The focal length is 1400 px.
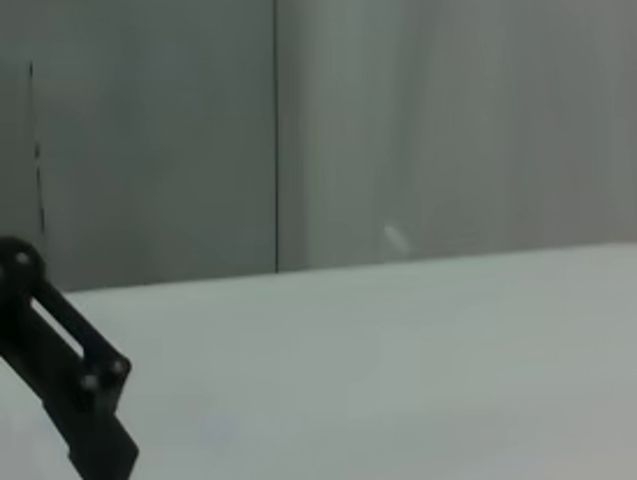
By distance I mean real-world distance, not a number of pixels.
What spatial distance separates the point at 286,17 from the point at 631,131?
880mm

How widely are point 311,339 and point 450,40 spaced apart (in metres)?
0.820

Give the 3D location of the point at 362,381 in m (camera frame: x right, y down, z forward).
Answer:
(0.020, 0.065, 0.649)

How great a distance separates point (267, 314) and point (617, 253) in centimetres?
21.8

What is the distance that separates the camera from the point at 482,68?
1397 millimetres

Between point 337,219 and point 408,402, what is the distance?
1.247m

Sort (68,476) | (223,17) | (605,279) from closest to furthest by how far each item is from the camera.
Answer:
(68,476) → (605,279) → (223,17)

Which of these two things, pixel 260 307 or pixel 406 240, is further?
pixel 406 240

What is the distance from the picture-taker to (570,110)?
1250 millimetres

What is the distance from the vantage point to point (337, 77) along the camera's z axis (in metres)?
1.800

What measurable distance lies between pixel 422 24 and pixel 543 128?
27.2 cm

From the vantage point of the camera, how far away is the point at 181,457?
57.7 centimetres

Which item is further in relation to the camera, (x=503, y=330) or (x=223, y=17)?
(x=223, y=17)

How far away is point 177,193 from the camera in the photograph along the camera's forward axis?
2075mm

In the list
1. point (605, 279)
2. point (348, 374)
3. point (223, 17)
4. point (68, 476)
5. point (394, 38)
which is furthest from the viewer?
point (223, 17)

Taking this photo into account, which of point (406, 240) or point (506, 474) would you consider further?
point (406, 240)

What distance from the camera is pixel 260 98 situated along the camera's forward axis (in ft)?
6.767

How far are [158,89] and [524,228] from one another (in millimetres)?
801

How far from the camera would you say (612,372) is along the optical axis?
0.670 m

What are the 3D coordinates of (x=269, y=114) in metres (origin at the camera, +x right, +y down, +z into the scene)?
(-0.072, -0.186, 2.075)

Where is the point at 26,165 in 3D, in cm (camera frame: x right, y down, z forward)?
(-41.7, -10.6, 198.0)

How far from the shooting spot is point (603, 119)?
1.202m

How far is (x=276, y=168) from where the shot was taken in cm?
209.0
